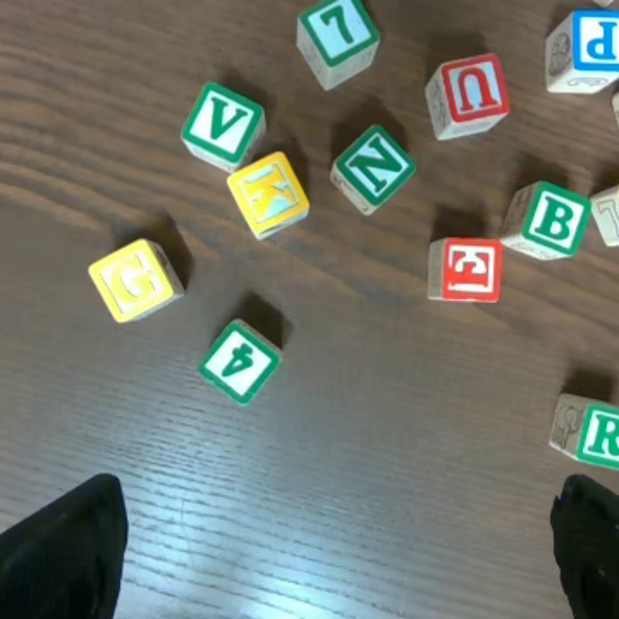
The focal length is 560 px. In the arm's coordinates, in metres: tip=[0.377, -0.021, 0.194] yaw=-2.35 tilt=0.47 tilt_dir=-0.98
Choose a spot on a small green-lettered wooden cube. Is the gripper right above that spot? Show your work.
Small green-lettered wooden cube: pixel (241, 361)
Where the gripper would land: (293, 373)
Error right in the picture ≈ -0.025 m
Error up in the picture ≈ 0.009 m
Picture right, in the arm's axes = (cos(yaw), sin(yaw)) = (cos(-2.35), sin(-2.35)) = (-0.703, -0.711)
Picture up, in the arm's axes = (-sin(yaw), cos(yaw)) = (0.711, -0.703)
Move = error right × picture right + error up × picture up = -0.025 × (-0.703, -0.711) + 0.009 × (0.711, -0.703) = (0.024, 0.011) m
Target = tip + move = (0.377, -0.021) + (0.024, 0.011) = (0.401, -0.010) m
Distance to move = √(0.024² + 0.011²) = 0.026 m
Lined up (within 0.02 m)? 0.026 ≥ 0.02, so no
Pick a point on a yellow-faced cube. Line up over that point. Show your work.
Yellow-faced cube: pixel (265, 186)
Where the gripper would land: (293, 373)
Error right in the picture ≈ -0.016 m
Error up in the picture ≈ 0.091 m
Picture right, in the arm's axes = (cos(yaw), sin(yaw)) = (cos(-2.35), sin(-2.35)) = (-0.703, -0.711)
Picture up, in the arm's axes = (-sin(yaw), cos(yaw)) = (0.711, -0.703)
Move = error right × picture right + error up × picture up = -0.016 × (-0.703, -0.711) + 0.091 × (0.711, -0.703) = (0.076, -0.053) m
Target = tip + move = (0.377, -0.021) + (0.076, -0.053) = (0.453, -0.074) m
Distance to move = √(0.076² + (-0.053)²) = 0.093 m
Lined up before moving (within 0.02 m)? 0.093 ≥ 0.02, so no
